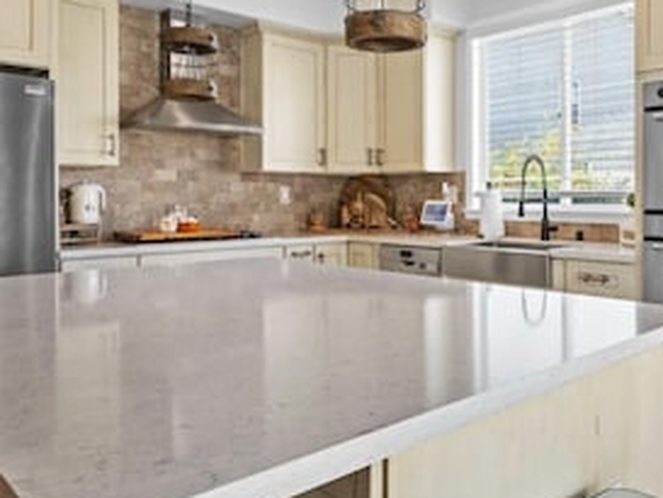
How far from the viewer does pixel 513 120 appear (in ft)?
14.5

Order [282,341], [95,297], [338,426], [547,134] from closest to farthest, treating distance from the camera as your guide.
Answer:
[338,426] → [282,341] → [95,297] → [547,134]

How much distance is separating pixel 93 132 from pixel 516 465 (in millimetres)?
3588

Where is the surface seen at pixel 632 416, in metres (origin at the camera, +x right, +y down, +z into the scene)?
(0.59, 0.33, 1.26)

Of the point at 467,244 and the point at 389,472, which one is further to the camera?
the point at 467,244

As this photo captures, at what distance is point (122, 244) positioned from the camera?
4.20 meters

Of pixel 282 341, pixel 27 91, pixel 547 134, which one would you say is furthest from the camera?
pixel 547 134

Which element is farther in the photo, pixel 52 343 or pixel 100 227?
pixel 100 227

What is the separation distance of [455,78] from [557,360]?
403 centimetres

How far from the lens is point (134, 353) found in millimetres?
1246

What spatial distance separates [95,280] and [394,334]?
1310 millimetres

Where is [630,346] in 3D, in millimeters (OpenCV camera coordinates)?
(516, 168, 1109)

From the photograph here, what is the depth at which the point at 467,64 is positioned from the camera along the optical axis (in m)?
4.66

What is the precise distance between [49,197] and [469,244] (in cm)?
217

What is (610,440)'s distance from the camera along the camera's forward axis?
47.6 inches

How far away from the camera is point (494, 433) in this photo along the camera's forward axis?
3.28 feet

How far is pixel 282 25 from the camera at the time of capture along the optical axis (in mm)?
4629

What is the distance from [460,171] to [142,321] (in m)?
3.51

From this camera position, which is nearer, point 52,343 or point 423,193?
point 52,343

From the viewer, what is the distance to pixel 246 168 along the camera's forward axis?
4831mm

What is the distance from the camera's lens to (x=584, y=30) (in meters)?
3.92

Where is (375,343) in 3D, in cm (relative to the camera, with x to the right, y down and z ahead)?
(9, 16, 122)

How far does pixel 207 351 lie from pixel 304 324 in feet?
0.87
